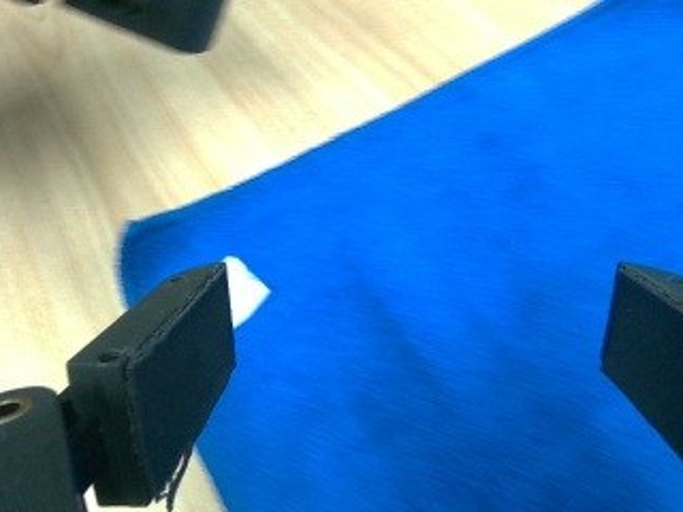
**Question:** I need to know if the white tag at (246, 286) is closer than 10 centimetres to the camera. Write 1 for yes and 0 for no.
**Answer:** 0

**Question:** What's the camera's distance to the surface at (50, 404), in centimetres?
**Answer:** Somewhere near 6.3 centimetres.

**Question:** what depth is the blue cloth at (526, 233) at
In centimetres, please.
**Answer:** Its depth is about 15.3 centimetres.

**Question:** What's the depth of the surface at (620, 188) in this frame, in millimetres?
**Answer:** 158 millimetres.

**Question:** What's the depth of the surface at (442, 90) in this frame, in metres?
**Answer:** It's 0.195 metres away.

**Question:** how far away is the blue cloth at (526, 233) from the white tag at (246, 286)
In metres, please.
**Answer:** Around 0.096 metres, point to point.

